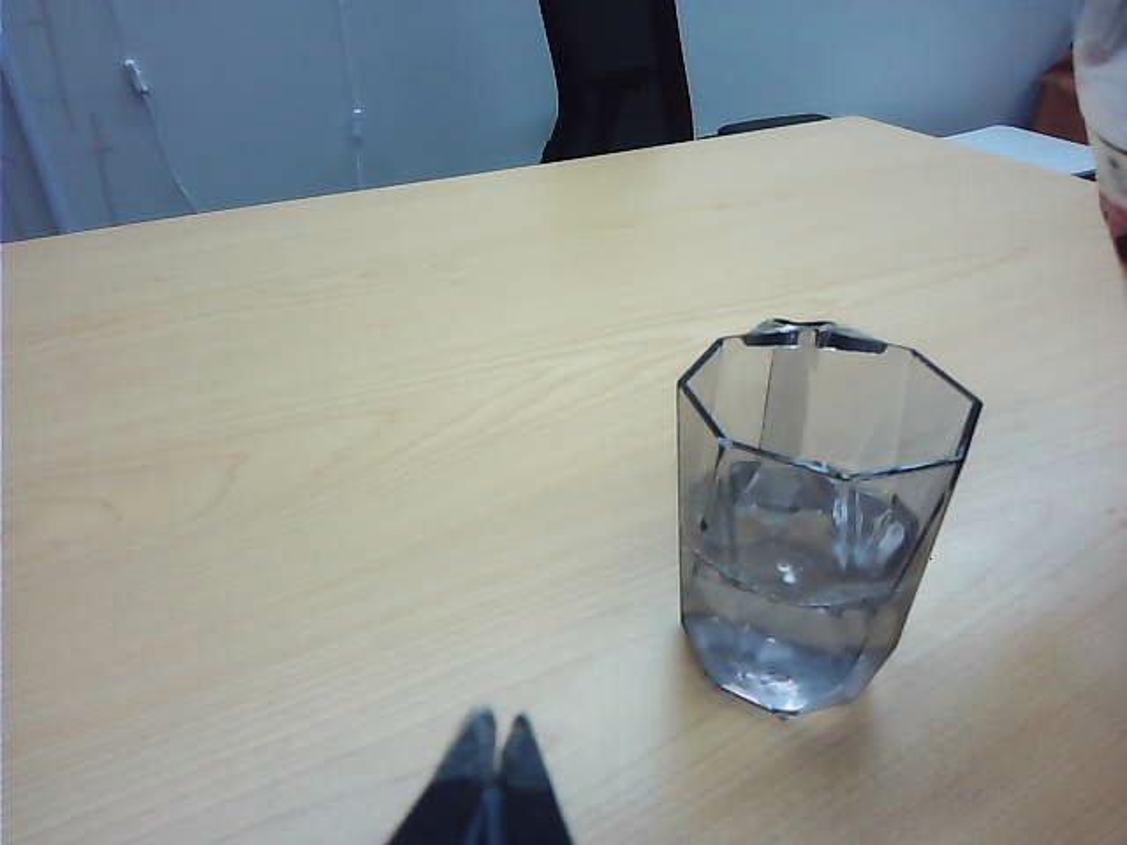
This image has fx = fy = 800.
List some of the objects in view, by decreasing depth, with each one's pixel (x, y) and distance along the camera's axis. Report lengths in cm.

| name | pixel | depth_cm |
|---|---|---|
| black office chair | [620, 71] | 146.5 |
| clear glass of water | [819, 463] | 27.1 |

